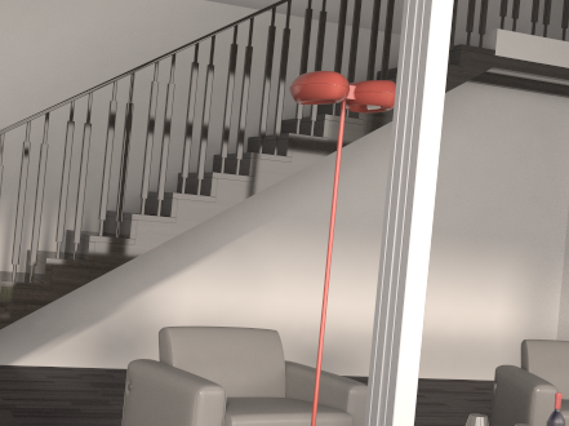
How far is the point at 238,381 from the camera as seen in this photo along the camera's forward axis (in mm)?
5860

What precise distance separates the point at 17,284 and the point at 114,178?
1.49 m

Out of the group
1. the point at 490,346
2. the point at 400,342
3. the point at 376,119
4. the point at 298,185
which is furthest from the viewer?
the point at 490,346

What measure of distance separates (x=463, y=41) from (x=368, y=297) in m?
2.35

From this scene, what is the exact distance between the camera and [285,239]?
31.7 feet

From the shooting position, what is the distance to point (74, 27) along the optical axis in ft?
29.7

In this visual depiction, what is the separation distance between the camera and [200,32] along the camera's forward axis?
938 cm

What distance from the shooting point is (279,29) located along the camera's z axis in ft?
31.5

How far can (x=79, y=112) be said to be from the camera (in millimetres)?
9082

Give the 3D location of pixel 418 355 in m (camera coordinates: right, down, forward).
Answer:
(0.31, 0.33, 2.63)

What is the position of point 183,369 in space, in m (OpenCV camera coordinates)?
(-0.49, 0.77, 5.74)

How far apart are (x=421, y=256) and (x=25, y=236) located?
22.1 ft

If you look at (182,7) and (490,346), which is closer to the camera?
(182,7)

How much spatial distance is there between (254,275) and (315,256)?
56cm

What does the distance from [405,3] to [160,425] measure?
3.15 metres

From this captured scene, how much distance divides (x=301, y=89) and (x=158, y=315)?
19.0ft

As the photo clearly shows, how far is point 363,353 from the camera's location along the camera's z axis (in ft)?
32.6

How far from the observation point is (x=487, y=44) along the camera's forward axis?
366 inches

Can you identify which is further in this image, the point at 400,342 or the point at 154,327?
the point at 154,327

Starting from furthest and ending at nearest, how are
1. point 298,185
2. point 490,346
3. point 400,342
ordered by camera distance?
point 490,346
point 298,185
point 400,342

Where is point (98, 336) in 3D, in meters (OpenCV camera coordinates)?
(-1.44, 0.97, 9.18)

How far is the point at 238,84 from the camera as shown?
9.50m
